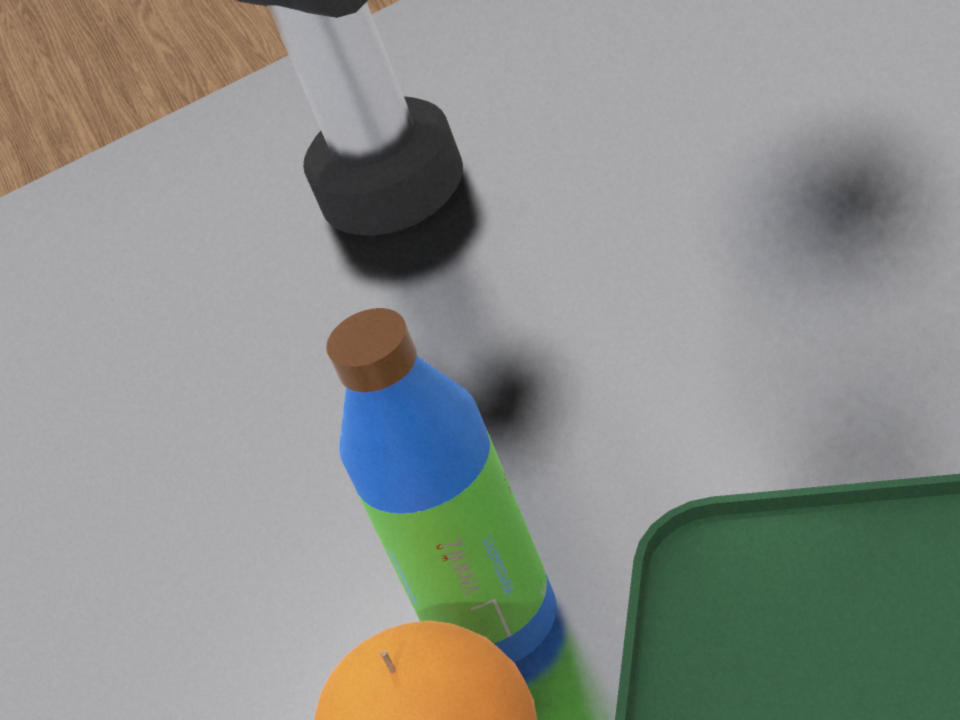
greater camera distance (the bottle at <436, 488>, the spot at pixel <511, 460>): The spot at pixel <511, 460>
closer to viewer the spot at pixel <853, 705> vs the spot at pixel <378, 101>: The spot at pixel <853, 705>
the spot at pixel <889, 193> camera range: 94.2 centimetres
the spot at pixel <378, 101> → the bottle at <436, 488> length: 31.8 centimetres
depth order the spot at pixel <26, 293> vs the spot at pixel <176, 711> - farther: The spot at pixel <26, 293>
